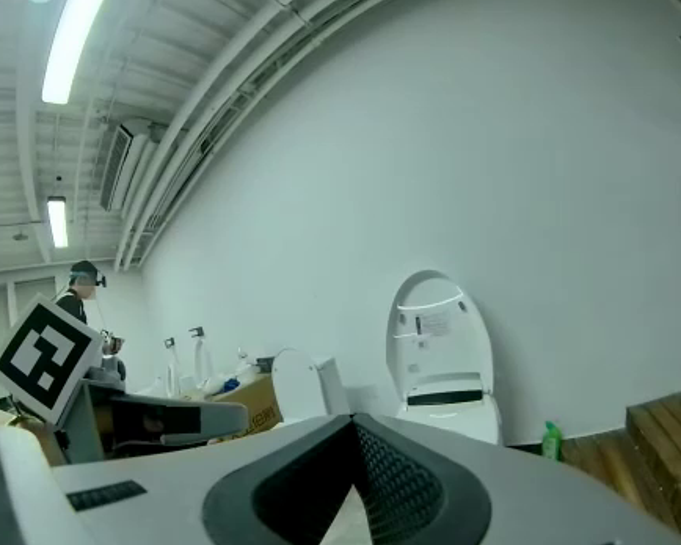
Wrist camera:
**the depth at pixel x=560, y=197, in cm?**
71.3 centimeters

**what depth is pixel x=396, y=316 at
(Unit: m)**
1.005 meters

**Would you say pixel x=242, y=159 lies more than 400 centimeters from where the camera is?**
no

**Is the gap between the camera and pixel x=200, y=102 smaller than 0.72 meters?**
no

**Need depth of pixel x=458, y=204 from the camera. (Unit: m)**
0.949 meters

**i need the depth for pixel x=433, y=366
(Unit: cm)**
88.4 centimeters

